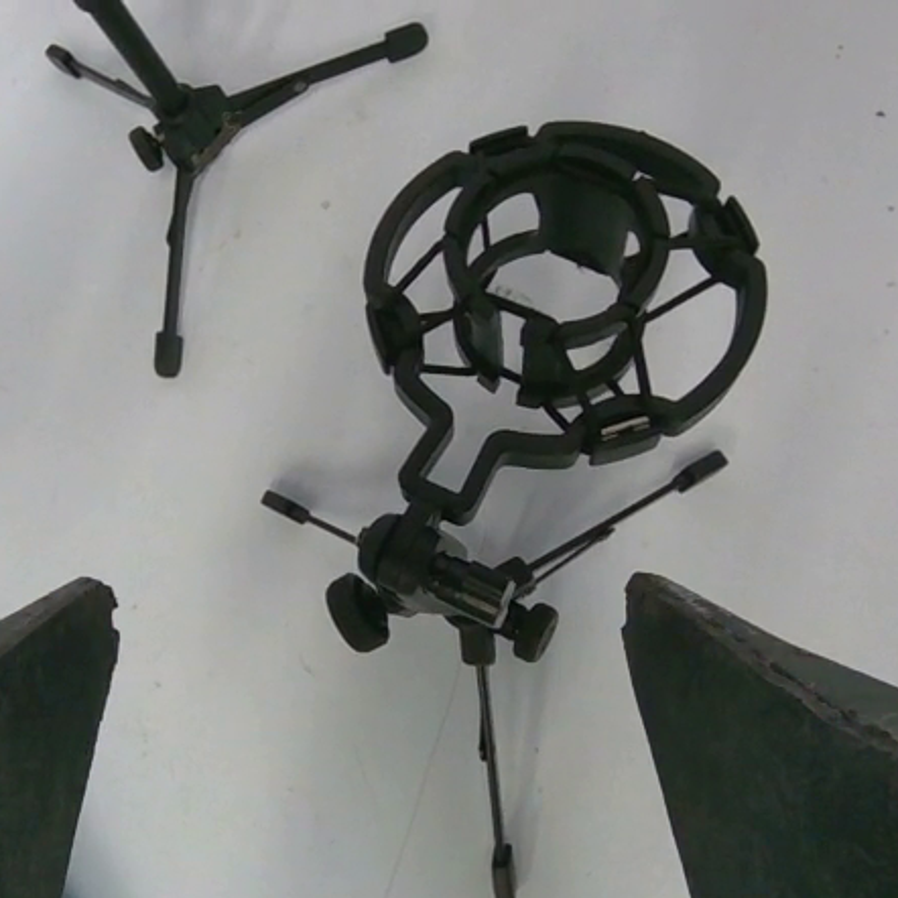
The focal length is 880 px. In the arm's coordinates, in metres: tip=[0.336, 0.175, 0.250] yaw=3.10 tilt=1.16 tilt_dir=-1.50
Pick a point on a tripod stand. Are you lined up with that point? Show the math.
Tripod stand: at (204, 116)
Where the gripper would land if lowered vertically: (508, 672)
Gap right in the picture ~ -0.129 m
Gap up in the picture ~ 0.262 m
Picture right, in the arm's axes = (cos(yaw), sin(yaw)) = (cos(3.10), sin(3.10)) = (-0.999, 0.042)
Picture up, in the arm's axes = (-sin(yaw), cos(yaw)) = (-0.042, -0.999)
Move = gap right * picture right + gap up * picture up = -0.129 * (-0.999, 0.042) + 0.262 * (-0.042, -0.999) = (0.118, -0.267) m
Target = tip + move = (0.336, 0.175) + (0.118, -0.267) = (0.454, -0.092) m
Distance to move = sqrt(0.118**2 + (-0.267)**2) = 0.292 m
Lined up (within 0.02 m)? 0.292 >= 0.02, so no
